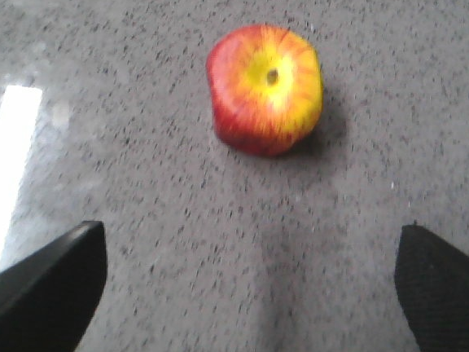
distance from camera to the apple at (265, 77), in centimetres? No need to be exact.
21 cm.
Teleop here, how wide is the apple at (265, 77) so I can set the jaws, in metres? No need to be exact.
0.06 m.
